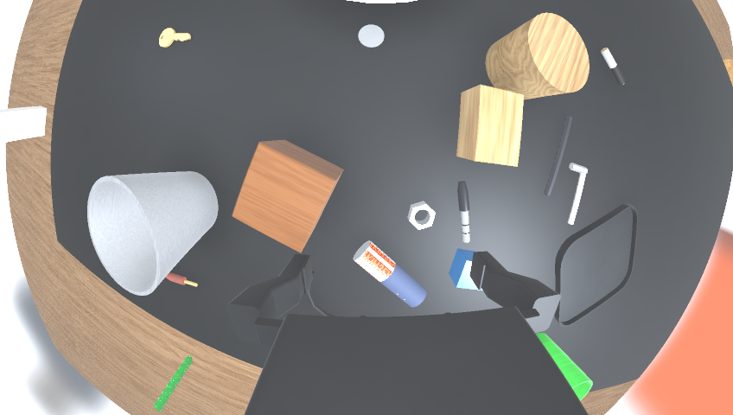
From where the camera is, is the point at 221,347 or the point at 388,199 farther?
the point at 221,347

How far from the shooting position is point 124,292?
0.250m

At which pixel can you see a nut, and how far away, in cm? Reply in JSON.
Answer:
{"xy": [424, 221], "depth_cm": 21.1}

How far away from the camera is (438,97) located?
190mm

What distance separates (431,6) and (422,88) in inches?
2.99

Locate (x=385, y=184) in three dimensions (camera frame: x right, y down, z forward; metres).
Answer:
(0.015, -0.018, 0.209)

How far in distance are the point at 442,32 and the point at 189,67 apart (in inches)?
8.80

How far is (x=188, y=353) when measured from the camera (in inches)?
51.49

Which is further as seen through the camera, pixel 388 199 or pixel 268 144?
pixel 388 199

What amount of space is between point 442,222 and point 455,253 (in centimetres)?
3.3

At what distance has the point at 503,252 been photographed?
0.225m

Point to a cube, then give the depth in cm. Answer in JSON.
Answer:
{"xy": [285, 192], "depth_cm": 15.6}

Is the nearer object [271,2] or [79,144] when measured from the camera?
[271,2]

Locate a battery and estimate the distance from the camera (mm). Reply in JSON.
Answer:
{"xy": [390, 274], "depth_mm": 208}

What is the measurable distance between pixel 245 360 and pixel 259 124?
0.278 m

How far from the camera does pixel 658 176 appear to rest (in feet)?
0.656

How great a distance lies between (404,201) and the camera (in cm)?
21.2

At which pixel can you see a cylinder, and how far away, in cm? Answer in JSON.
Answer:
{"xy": [539, 59], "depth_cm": 11.9}

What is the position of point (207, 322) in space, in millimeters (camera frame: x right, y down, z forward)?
(-189, 136, 253)

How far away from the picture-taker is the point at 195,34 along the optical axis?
17.0cm

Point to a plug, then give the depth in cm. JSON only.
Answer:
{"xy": [464, 208], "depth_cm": 20.4}

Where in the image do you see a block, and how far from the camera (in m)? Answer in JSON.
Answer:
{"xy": [462, 270], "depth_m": 0.202}

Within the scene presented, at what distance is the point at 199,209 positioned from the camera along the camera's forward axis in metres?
0.178
